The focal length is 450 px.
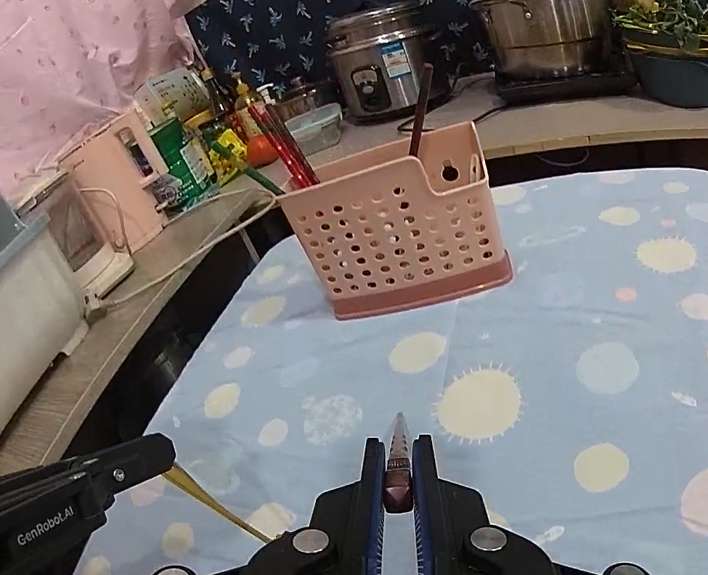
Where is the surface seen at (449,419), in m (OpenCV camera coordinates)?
(0.068, 0.094, 0.307)

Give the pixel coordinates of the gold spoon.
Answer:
(216, 504)

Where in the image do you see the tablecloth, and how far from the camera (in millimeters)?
[652,435], 223 millimeters

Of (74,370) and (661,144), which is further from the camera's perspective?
(661,144)

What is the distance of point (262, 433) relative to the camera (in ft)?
1.220

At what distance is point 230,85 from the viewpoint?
1282mm

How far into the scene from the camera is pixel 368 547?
7.6 centimetres

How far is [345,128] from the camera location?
1.043 metres

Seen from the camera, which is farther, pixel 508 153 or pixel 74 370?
pixel 508 153

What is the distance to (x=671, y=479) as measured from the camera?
19.6 centimetres

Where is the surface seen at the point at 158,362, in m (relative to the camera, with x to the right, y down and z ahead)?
(-0.327, 0.116, 0.692)

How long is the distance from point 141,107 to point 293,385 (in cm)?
106.3

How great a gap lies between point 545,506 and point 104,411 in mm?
752

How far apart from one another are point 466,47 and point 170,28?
2.769 ft

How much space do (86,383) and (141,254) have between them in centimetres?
36.4

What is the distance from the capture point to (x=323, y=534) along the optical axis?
0.075 metres

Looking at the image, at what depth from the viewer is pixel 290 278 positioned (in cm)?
58.8

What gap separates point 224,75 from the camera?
128.0 centimetres

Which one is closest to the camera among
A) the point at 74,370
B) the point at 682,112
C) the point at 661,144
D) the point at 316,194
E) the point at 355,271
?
the point at 316,194

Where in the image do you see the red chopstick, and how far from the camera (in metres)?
[398, 465], 0.119 metres
